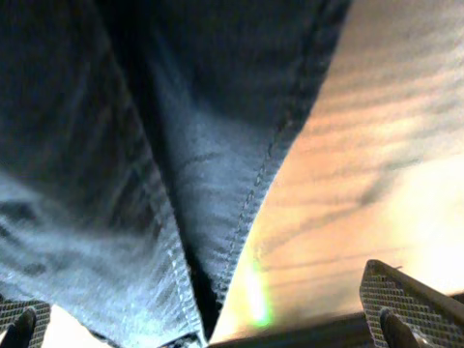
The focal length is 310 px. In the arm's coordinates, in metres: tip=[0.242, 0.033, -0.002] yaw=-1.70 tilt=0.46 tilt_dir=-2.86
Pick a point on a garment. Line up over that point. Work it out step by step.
Garment: pixel (164, 127)
Where the gripper would land: (194, 244)
Error right in the picture ~ -0.005 m
Error up in the picture ~ 0.054 m
Picture right, in the arm's axes = (cos(yaw), sin(yaw)) = (cos(-1.70), sin(-1.70)) = (-0.129, -0.992)
Picture up, in the arm's axes = (-sin(yaw), cos(yaw)) = (0.992, -0.129)
Move = error right * picture right + error up * picture up = -0.005 * (-0.129, -0.992) + 0.054 * (0.992, -0.129) = (0.054, -0.002) m
Target = tip + move = (0.242, 0.033) + (0.054, -0.002) = (0.296, 0.031) m
Length of the move = sqrt(0.054**2 + (-0.002)**2) = 0.054 m
Lined up to begin with (within 0.02 m)? 0.054 >= 0.02, so no
